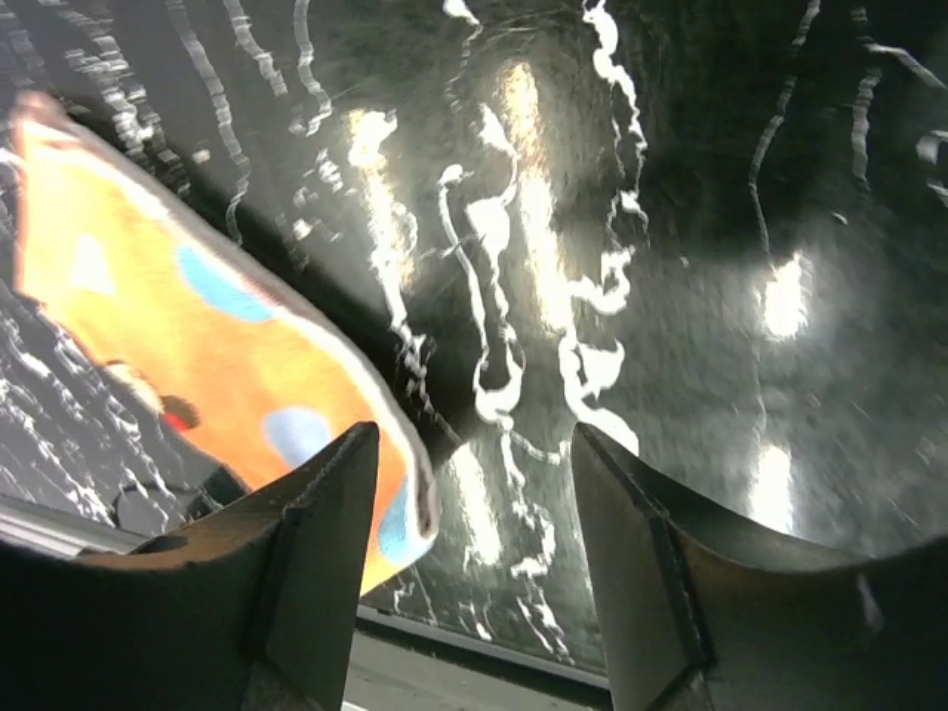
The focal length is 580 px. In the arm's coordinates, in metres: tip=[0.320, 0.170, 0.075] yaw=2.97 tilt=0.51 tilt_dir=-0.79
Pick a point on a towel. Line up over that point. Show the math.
Towel: pixel (166, 304)
Going straight down, the gripper lands at: (555, 320)
Offset right in the picture ~ -0.179 m
Offset up in the picture ~ -0.023 m (measured parallel to the ground, though from here the point appears above the landing spot)
Picture right, in the arm's axes = (cos(yaw), sin(yaw)) = (cos(2.97), sin(2.97)) = (-0.985, 0.171)
Picture up, in the arm's axes = (-sin(yaw), cos(yaw)) = (-0.171, -0.985)
Move = offset right * picture right + offset up * picture up = -0.179 * (-0.985, 0.171) + (-0.023) * (-0.171, -0.985) = (0.180, -0.008) m
Goal = tip + move = (0.320, 0.170) + (0.180, -0.008) = (0.500, 0.162) m
Length of the move = sqrt(0.180**2 + (-0.008)**2) = 0.180 m
Lined up to begin with (within 0.02 m)? 0.180 >= 0.02, so no
